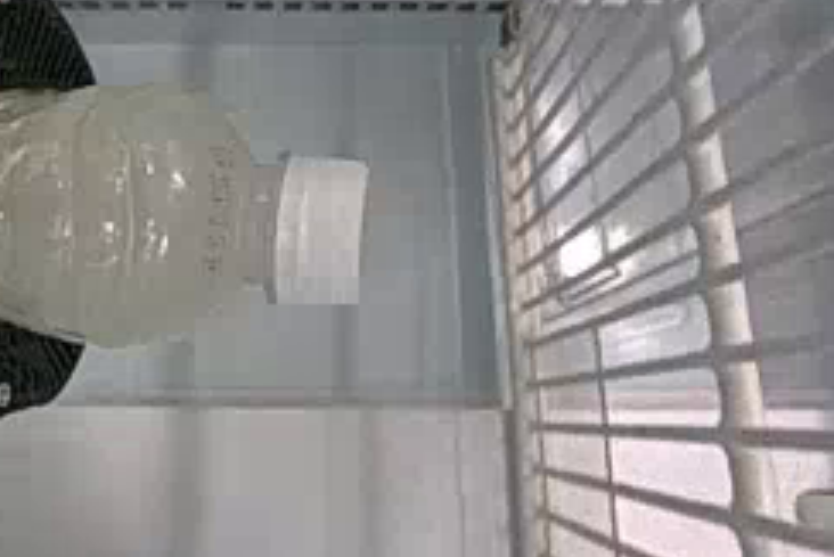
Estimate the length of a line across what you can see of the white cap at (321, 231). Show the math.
Actual span ≈ 1.6 cm
Edges: (279, 228), (360, 235)
Span in pixels = √((360 - 279)² + (235 - 228)²) = 81 px
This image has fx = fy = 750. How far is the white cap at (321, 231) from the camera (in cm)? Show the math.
Depth = focal length · actual span / span in pixels = 750 · 1.6 / 81 = 14.8 cm
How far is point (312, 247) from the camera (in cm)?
14.5
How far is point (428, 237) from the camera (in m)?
0.367
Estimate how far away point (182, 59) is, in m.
0.388
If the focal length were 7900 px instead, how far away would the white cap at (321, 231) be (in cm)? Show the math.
Depth = focal length · actual span / span in pixels = 7900 · 1.6 / 81 = 156.0 cm
